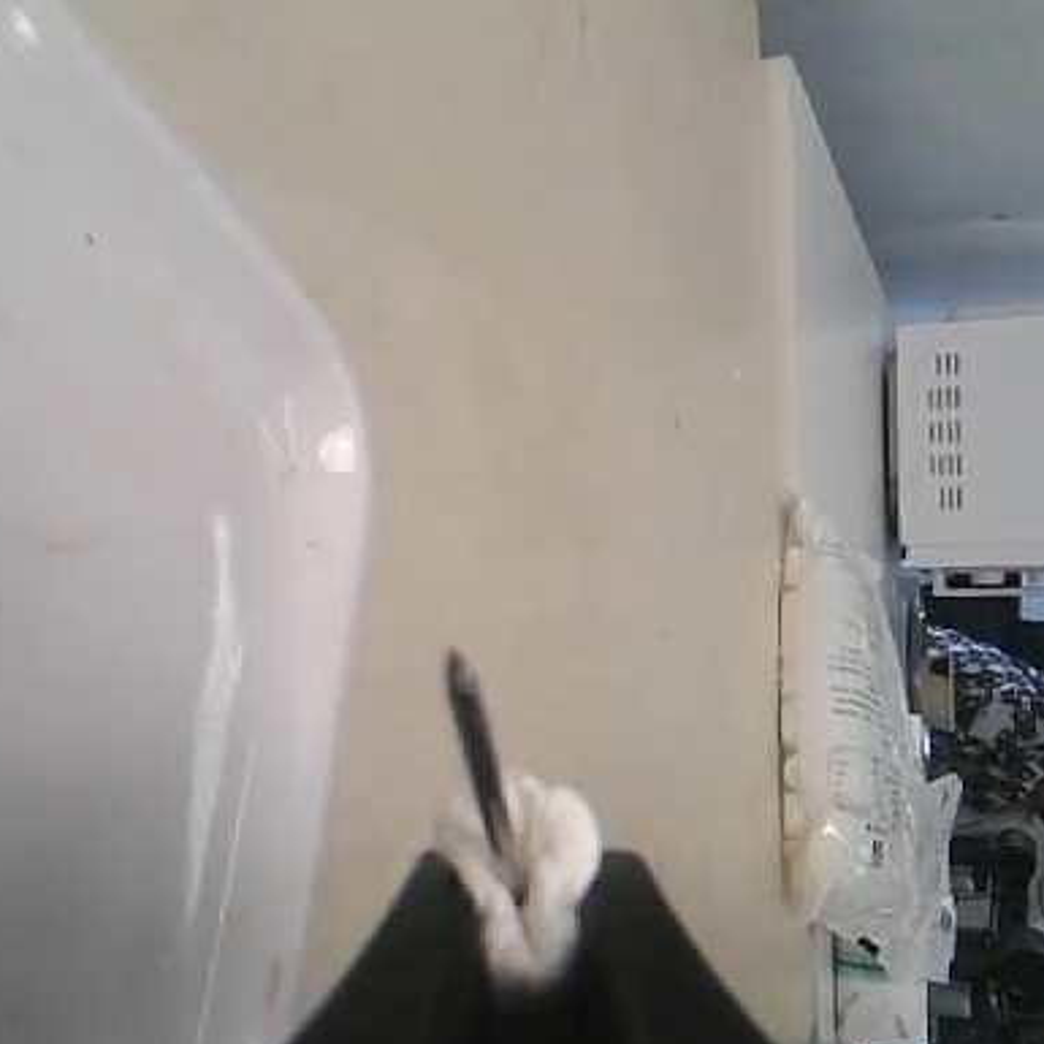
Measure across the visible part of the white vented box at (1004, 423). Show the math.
True size ≈ 28.8 cm
Opposite edges: (1003, 319), (1006, 568)
Size in the image = √((1006 − 1003)² + (568 − 319)²) = 249 px
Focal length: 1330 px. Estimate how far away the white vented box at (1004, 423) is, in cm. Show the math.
Depth = focal length × true size ÷ size in the image = 1330 × 28.8 ÷ 249 = 153.8 cm
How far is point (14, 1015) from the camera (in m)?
0.188
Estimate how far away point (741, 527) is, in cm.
75.3
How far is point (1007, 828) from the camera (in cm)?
193.8
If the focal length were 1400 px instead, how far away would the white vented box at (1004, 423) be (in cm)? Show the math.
Depth = focal length × true size ÷ size in the image = 1400 × 28.8 ÷ 249 = 161.9 cm
